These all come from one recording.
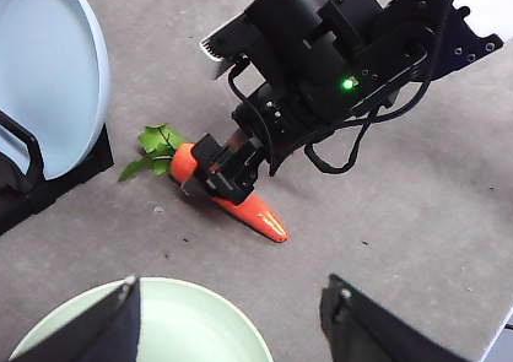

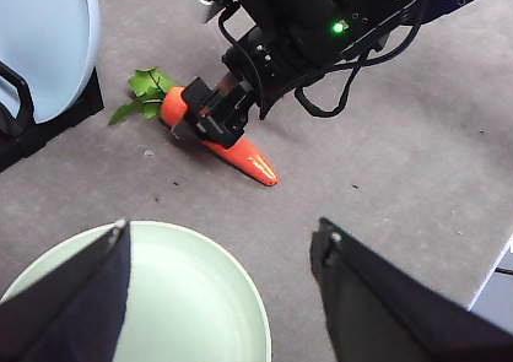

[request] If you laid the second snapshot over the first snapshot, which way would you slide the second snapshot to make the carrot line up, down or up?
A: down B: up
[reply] A
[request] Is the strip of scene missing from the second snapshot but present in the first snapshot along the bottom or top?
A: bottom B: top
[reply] B
